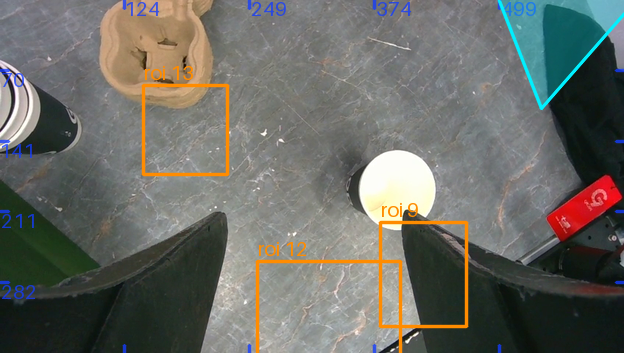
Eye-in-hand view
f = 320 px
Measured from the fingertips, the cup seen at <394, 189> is 227 mm away.
